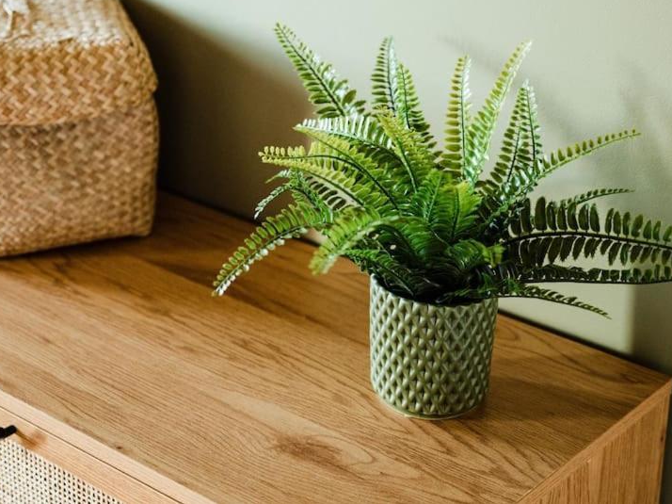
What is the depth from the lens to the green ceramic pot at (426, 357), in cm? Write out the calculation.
Edge pixels: (370, 279), (473, 409)
Actual size parallel to the image plane ≈ 15.9 cm
Size in pixels = √((473 - 370)² + (409 - 279)²) = 166 px
Focal length ≈ 1080 px
Depth = focal length × actual size / size in pixels = 1080 × 15.9 / 166 = 103.4 cm
